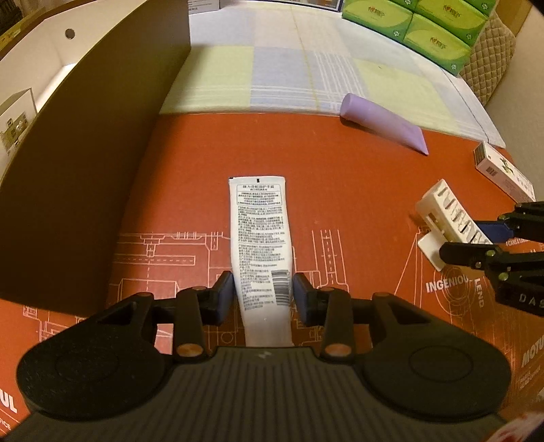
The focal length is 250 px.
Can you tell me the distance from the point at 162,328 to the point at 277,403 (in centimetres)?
12.6

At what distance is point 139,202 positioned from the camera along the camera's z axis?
190mm

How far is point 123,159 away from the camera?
17.3 centimetres

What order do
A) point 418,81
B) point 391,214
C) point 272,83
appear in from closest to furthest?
point 391,214 → point 272,83 → point 418,81

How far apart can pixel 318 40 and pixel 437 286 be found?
1.217ft

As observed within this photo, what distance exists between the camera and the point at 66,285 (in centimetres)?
10.7

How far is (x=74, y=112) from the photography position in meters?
0.099

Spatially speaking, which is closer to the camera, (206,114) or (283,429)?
(283,429)

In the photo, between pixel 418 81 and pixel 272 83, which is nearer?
pixel 272 83

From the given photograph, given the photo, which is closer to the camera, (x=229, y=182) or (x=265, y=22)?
(x=229, y=182)

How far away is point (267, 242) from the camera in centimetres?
16.7

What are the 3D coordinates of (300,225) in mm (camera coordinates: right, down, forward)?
(27, 7, 193)

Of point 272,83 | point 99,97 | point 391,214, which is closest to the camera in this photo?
point 99,97

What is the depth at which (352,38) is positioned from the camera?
0.341 m

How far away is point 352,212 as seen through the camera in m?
0.201

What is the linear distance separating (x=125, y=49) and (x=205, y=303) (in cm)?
17.5

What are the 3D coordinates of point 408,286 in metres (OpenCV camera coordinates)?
(0.116, 0.057, 0.176)

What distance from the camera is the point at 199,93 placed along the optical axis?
0.811 feet

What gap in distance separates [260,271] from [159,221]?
3.52 inches

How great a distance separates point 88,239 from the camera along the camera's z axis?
132mm

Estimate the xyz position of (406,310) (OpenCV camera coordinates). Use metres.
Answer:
(0.051, 0.034, 0.077)

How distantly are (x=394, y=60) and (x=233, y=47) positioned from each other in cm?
26.6

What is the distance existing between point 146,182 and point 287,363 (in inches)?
7.46
